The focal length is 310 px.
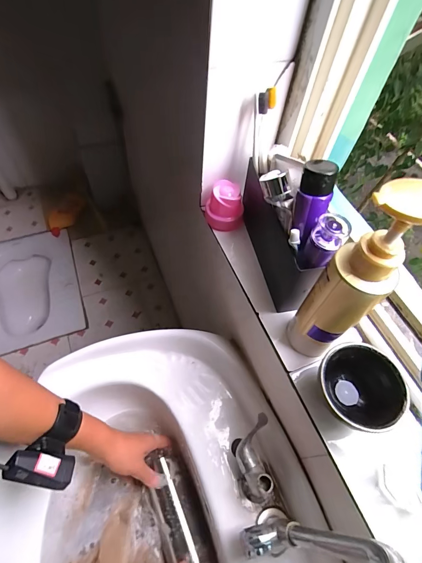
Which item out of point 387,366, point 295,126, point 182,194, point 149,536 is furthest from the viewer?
point 182,194

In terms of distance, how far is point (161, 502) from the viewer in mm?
459

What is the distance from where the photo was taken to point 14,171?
1.348m

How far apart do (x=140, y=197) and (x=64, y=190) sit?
0.404 meters

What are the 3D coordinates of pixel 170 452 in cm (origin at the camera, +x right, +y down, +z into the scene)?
(-6.7, 28.2, 50.5)

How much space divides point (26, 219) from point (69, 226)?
18.5 cm

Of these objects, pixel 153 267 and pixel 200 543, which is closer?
pixel 200 543

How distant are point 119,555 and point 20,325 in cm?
108.6

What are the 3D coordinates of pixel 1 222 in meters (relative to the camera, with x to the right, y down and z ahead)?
(-0.910, -0.257, 1.329)

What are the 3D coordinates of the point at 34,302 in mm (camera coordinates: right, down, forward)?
(-748, 87, 1294)

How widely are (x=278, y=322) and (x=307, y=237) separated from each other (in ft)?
0.401

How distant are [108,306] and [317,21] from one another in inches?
42.45

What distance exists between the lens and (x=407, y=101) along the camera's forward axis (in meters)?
2.076

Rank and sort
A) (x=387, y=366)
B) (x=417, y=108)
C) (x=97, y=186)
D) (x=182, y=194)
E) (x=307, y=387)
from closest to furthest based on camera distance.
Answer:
(x=387, y=366), (x=307, y=387), (x=182, y=194), (x=97, y=186), (x=417, y=108)

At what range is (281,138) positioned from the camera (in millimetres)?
412

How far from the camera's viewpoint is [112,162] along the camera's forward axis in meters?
1.198

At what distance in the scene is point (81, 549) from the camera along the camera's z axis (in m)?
0.434

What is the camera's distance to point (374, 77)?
1.406ft

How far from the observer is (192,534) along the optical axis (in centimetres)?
43.7

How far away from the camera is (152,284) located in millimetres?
1261

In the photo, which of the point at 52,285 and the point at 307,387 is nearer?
the point at 307,387

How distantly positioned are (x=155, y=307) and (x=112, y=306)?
0.165 meters
